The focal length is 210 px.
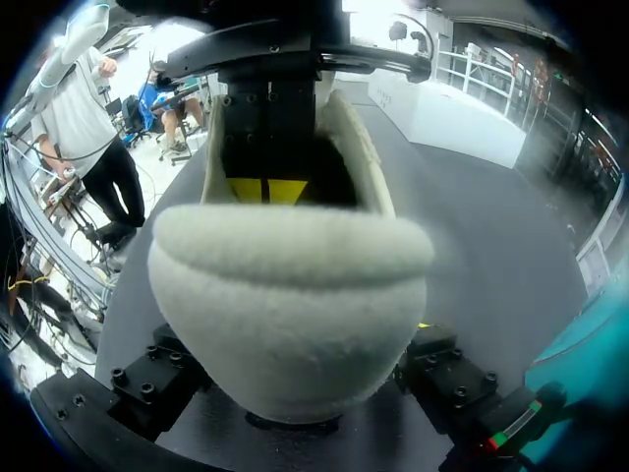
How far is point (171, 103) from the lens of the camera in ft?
4.271

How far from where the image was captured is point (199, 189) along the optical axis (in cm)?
22.5

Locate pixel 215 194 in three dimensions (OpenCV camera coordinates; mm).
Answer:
(-44, -21, 91)

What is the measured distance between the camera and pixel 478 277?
0.135m

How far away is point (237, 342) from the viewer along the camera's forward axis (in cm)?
4.1

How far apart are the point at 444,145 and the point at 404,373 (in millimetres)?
366

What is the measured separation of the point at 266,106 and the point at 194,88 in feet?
7.477

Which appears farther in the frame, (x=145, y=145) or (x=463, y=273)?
(x=145, y=145)

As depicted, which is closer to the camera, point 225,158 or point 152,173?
point 225,158

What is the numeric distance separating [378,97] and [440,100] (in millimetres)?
248

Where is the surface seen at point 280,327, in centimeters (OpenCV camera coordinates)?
(-0.6, 1.9, 4.1)

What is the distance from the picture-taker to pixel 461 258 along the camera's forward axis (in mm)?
150

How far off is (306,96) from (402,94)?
1.098 feet

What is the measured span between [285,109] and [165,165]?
2559 millimetres

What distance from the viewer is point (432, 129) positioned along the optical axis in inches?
10.41

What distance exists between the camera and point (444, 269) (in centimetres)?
14.4

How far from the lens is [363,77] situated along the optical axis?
72.9cm

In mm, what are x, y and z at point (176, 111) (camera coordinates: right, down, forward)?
(-1297, -1235, 1456)

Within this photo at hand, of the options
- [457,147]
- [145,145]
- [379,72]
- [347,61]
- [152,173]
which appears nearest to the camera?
[347,61]

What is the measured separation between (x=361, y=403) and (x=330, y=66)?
7.22 inches

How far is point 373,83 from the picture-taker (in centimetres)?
44.0

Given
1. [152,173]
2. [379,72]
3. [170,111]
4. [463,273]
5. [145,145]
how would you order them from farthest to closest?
[145,145], [152,173], [170,111], [379,72], [463,273]

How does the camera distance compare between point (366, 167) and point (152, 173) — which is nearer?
point (366, 167)
